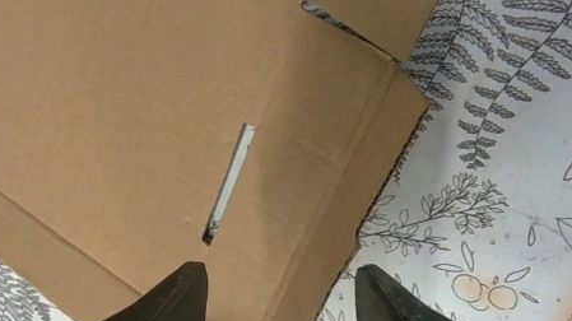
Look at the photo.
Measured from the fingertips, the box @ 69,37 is 12.7 centimetres away.
